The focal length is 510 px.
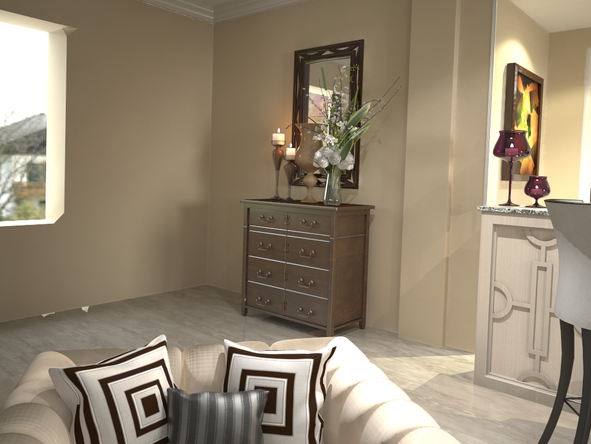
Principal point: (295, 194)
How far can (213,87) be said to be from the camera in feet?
14.5

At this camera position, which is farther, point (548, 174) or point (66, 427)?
point (548, 174)

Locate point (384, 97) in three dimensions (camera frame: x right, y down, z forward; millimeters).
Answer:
(576, -627, 3323)

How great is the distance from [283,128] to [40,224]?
5.97 feet

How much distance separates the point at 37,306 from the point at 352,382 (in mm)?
2915

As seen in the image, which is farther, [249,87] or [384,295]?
[249,87]

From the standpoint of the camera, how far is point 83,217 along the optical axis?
3608mm

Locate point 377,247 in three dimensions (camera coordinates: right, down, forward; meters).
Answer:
(0.54, 0.35, 3.36)

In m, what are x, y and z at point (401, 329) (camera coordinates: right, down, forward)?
(0.66, 0.84, 3.19)

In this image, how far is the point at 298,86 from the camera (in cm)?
375

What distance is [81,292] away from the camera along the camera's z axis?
362 centimetres

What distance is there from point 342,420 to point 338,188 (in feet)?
6.91

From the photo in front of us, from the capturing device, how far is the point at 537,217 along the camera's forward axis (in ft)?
7.56

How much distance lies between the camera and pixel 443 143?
3.00 meters

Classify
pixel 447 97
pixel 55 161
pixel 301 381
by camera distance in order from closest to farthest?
1. pixel 301 381
2. pixel 447 97
3. pixel 55 161

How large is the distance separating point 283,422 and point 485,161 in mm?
2215

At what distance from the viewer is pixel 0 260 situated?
3213 millimetres

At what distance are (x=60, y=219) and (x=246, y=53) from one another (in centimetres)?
190

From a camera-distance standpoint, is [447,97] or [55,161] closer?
[447,97]

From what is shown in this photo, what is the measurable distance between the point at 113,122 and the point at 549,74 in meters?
3.18

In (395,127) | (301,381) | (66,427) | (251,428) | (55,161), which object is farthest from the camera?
(55,161)

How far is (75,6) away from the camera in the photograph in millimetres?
3487

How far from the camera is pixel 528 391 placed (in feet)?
7.66
